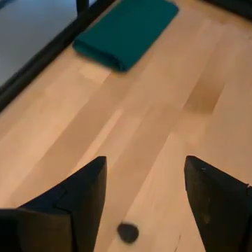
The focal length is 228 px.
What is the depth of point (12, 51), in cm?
145.4
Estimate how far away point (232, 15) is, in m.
0.517
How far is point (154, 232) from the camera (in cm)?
28.8
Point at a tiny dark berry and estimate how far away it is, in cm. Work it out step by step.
Pixel: (127, 232)
Edge pixels: (118, 227), (138, 237)
Apparent span = √((138 - 118)² + (237 - 227)²) = 22 px
True span ≈ 2.8 cm
Depth = focal length × true span / apparent span = 228 × 2.8 / 22 = 29.0 cm
